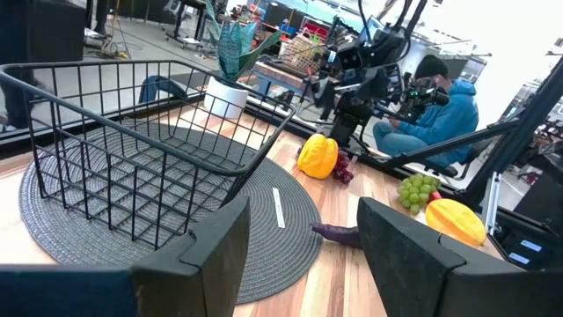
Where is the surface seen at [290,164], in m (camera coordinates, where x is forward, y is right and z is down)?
(0.569, 0.015, 0.006)

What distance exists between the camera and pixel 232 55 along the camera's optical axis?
24.51 inches

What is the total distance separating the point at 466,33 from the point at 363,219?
4613 mm

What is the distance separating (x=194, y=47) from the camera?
208.66 inches

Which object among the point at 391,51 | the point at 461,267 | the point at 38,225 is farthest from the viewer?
the point at 391,51

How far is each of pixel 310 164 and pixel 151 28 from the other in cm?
598.1

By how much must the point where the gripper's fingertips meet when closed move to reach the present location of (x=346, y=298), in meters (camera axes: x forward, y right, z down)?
(0.196, 0.058, 0.129)

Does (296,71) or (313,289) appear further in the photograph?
(296,71)

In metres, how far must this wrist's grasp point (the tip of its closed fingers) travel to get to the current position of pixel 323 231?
0.275

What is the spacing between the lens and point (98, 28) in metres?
3.607

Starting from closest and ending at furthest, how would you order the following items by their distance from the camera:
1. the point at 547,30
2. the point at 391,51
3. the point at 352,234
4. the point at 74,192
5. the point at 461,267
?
the point at 461,267
the point at 74,192
the point at 352,234
the point at 391,51
the point at 547,30

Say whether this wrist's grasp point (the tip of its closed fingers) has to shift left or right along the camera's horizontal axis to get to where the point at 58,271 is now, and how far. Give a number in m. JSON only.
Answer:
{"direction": "left", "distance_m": 0.037}

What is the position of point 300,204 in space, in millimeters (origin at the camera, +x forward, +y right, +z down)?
(440, 27, 67)

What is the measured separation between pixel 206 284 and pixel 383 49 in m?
0.610

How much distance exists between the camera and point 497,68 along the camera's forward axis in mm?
3744

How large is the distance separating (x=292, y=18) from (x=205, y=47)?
5.996 feet

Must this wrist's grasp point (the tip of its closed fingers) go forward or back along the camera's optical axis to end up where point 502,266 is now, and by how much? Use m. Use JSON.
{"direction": "back", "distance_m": 0.050}

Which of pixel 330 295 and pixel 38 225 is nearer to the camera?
pixel 38 225

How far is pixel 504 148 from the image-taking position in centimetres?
63.3

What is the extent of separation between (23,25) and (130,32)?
98.59 inches

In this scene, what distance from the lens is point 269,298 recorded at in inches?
10.72

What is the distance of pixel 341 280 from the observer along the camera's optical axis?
1.079 feet

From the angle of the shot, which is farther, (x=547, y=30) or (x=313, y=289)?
(x=547, y=30)

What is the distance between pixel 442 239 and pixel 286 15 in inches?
197.45

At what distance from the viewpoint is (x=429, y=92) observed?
493 millimetres

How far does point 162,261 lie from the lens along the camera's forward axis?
0.060 meters

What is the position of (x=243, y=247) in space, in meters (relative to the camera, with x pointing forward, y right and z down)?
(0.092, -0.013, 0.028)
